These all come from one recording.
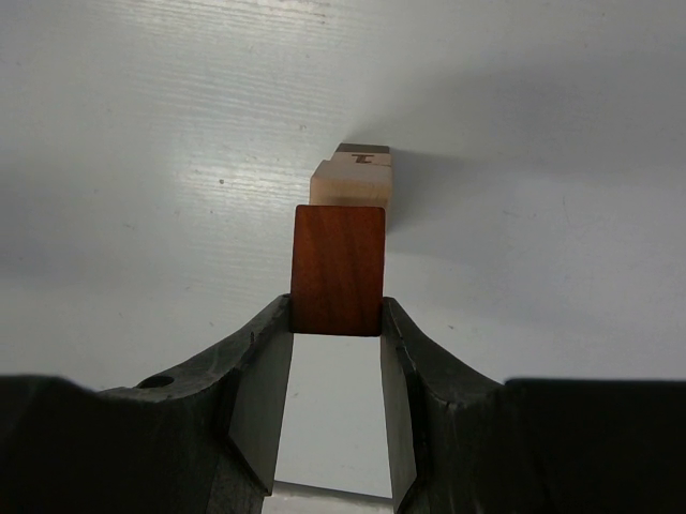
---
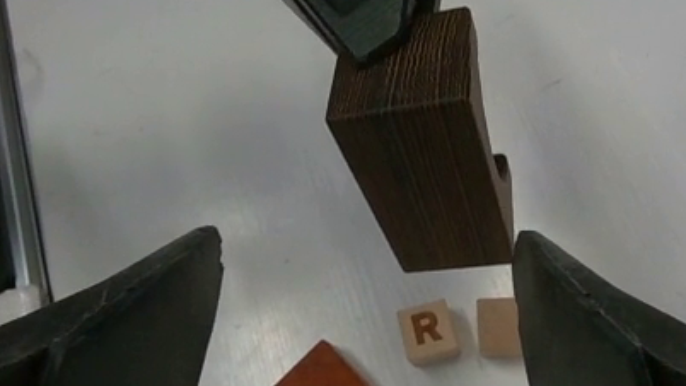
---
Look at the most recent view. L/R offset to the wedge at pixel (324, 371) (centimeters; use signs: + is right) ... -3.3
